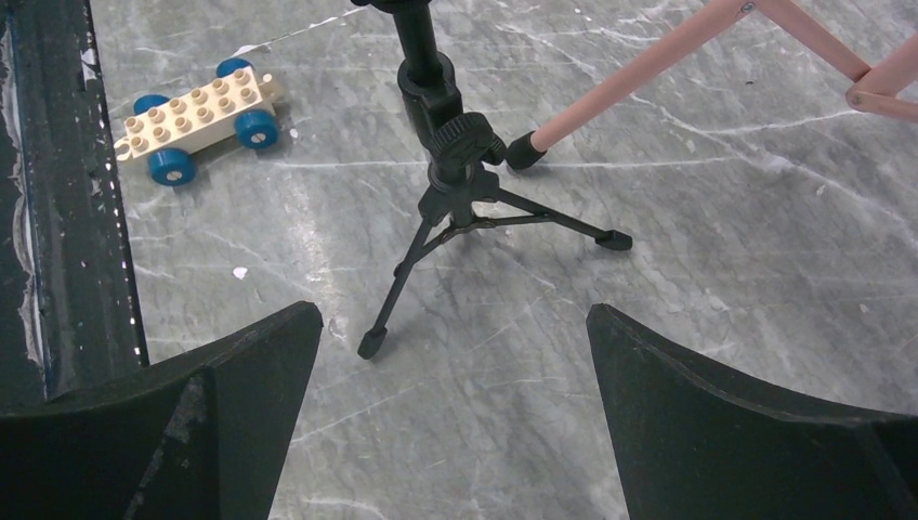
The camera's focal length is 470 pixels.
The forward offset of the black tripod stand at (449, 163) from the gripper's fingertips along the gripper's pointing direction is 4.5cm.
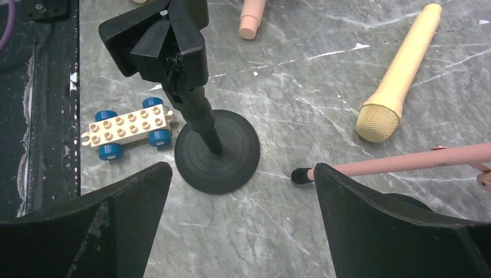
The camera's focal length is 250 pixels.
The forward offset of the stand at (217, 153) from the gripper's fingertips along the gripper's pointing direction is 10.2cm.
